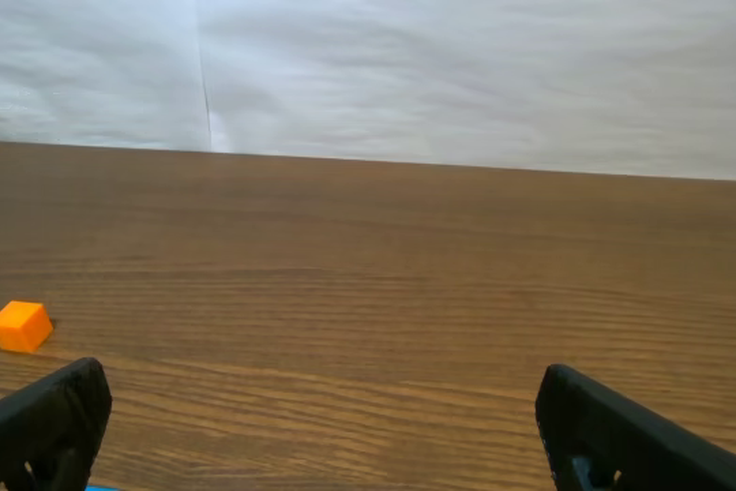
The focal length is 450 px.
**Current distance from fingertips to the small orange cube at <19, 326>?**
310 mm

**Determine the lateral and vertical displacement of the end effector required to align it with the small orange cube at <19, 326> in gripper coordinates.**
left 220 mm; down 126 mm

